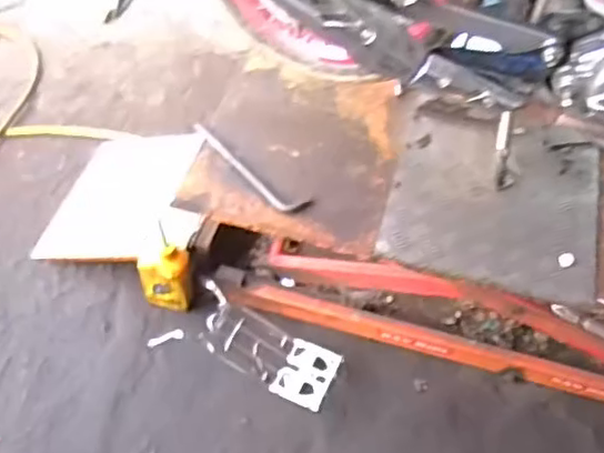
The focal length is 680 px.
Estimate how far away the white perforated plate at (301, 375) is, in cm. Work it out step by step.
Endpoints: (319, 345), (291, 403)
Actual size ≈ 14.4 cm
Apparent size = sqrt((319 - 291)^2 + (403 - 345)^2) = 64 px
Distance from the camera = focal length * actual size / apparent size = 680 * 14.4 / 64 = 153.0 cm
